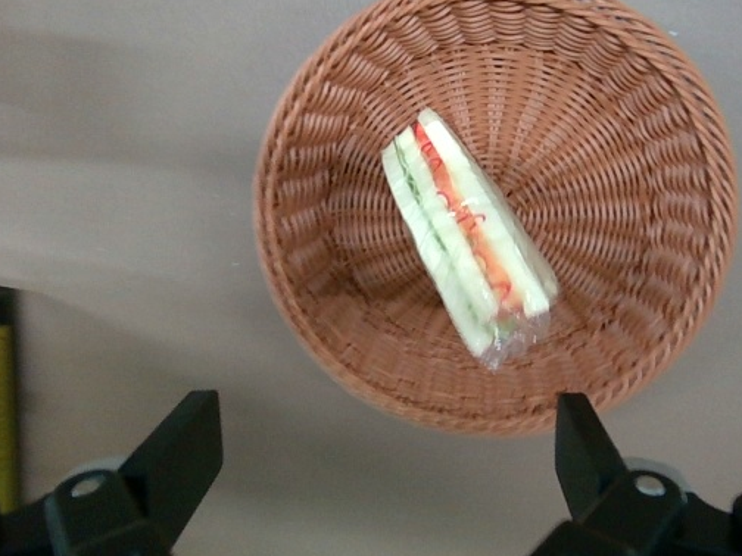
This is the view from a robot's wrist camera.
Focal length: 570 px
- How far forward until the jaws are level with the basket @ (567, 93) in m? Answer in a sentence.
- The remaining forward travel before the fingers are even with the basket is 0.221 m.
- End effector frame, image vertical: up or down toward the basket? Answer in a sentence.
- The gripper, to aim squarely at the basket, must move in the image up.
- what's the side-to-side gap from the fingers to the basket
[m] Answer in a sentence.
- The left-right offset of the basket with respect to the end effector is 0.098 m right.
